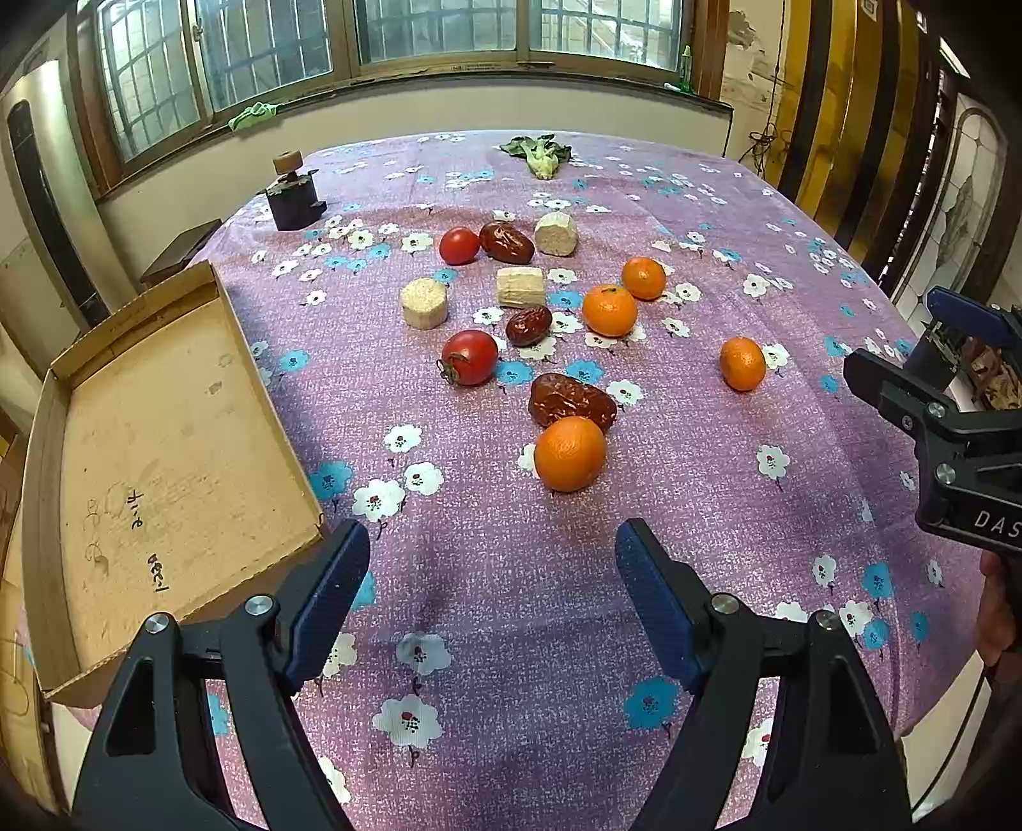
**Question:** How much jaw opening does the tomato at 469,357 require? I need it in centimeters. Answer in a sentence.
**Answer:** The real width of the tomato at 469,357 is roughly 3.1 centimeters.

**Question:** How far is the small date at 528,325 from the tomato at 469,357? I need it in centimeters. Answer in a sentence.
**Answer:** Between the small date at 528,325 and the tomato at 469,357, the distance is 4.7 centimeters.

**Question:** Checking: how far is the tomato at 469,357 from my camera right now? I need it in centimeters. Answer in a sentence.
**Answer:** The range from the camera to the tomato at 469,357 is 20.4 centimeters.

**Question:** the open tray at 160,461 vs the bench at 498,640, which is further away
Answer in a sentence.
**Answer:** Between the open tray at 160,461 and the bench at 498,640, the object deeper in the scene is the open tray.

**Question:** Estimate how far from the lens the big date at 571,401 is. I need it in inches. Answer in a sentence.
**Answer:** Measured from the camera, the big date at 571,401 is 7.1 inches away.

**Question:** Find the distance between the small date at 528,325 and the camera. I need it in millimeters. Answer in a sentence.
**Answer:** The z-distance from the camera to the small date at 528,325 is 227 millimeters.

